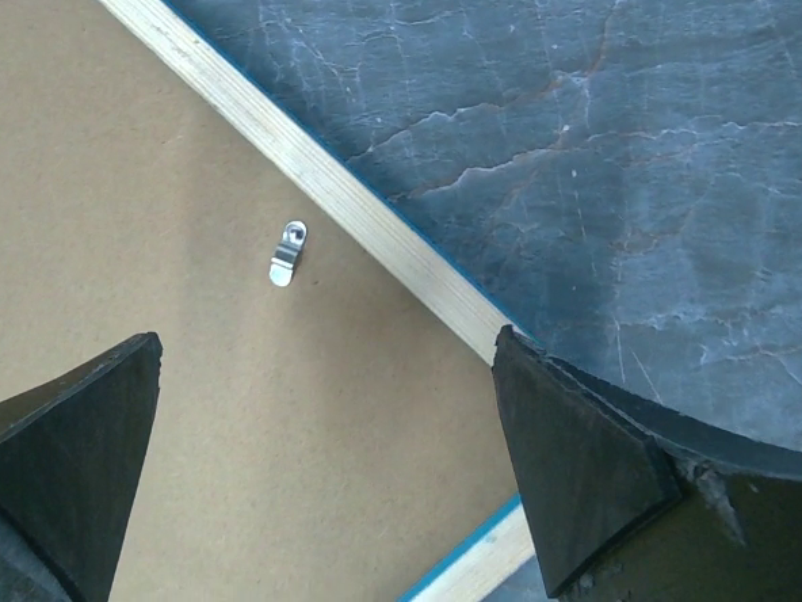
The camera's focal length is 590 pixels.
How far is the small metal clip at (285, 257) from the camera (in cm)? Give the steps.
Real size ≈ 2.4 cm
Endpoints: (275, 285), (300, 222)
Size in the image = √((300 - 275)² + (285 - 222)²) = 68 px
Depth = focal length × real size / size in the image = 590 × 2.4 / 68 = 20.8 cm
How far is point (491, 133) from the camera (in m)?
0.19
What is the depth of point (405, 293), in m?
0.20
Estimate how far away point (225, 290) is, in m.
0.22
